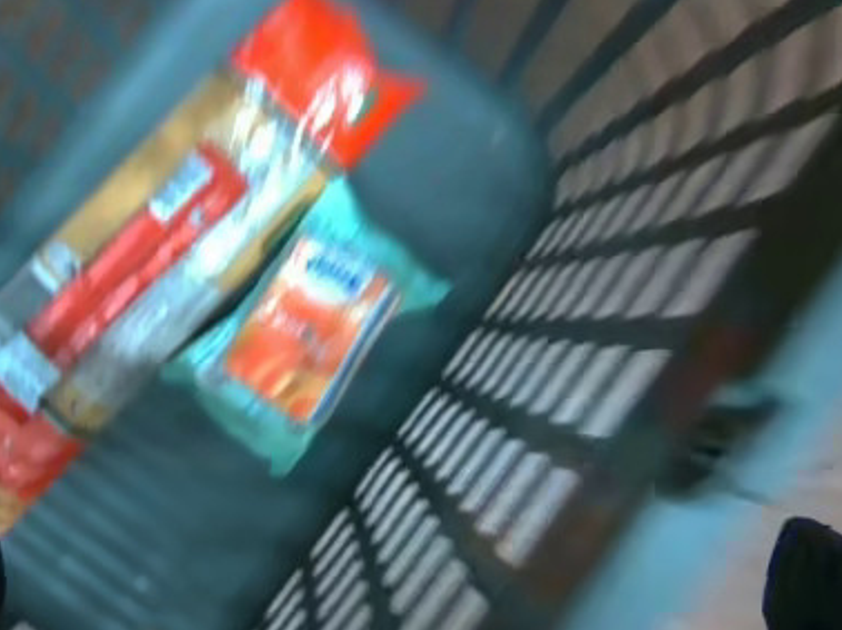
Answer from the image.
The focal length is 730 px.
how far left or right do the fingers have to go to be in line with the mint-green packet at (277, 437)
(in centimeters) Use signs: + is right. -4.7
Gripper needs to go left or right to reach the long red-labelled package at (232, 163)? left
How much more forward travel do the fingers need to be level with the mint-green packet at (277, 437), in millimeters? 222
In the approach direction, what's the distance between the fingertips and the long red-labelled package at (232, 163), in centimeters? 27.4
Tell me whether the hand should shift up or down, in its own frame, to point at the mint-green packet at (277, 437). down
